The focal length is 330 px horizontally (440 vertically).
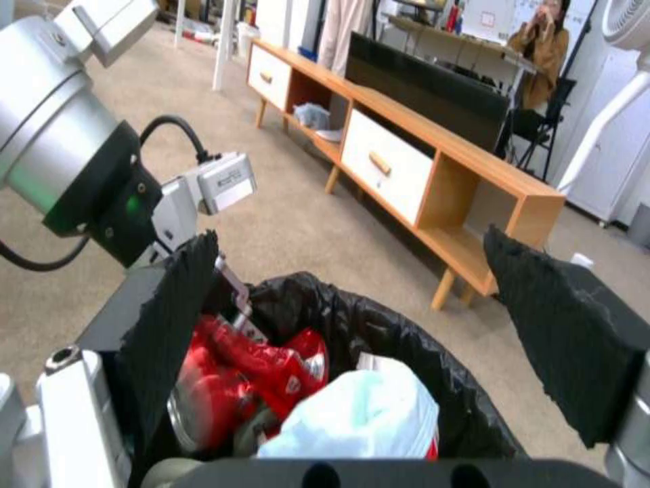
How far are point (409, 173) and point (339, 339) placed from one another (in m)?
1.00

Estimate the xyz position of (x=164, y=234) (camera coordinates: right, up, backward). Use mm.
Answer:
(-106, 5, -220)

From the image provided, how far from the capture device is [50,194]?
0.19 meters

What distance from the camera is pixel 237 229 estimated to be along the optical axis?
1159 mm

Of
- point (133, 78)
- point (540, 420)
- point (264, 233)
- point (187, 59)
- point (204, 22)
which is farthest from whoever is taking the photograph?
point (204, 22)

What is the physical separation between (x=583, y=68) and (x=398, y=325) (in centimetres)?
379.6

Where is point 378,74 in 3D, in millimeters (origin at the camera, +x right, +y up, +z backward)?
(284, 672, -1743)

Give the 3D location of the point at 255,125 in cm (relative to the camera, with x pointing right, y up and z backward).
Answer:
(-44.5, 57.5, -214.4)

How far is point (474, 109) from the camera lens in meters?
1.33

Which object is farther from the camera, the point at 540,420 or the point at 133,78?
the point at 133,78

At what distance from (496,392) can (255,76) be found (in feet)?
6.05

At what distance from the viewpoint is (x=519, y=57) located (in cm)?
234.0

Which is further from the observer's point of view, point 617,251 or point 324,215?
point 617,251

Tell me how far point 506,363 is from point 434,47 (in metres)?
2.40

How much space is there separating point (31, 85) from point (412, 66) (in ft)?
5.32

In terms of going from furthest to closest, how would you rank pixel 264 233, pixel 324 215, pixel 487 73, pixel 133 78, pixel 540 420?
1. pixel 487 73
2. pixel 133 78
3. pixel 324 215
4. pixel 264 233
5. pixel 540 420

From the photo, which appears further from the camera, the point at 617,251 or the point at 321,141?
the point at 617,251

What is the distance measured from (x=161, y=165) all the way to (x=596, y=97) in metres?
3.64

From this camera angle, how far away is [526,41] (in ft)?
8.10

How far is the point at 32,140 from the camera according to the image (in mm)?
176

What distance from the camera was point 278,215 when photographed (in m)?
1.33

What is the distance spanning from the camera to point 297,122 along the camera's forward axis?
1770 mm

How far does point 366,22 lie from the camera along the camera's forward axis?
7.712 ft
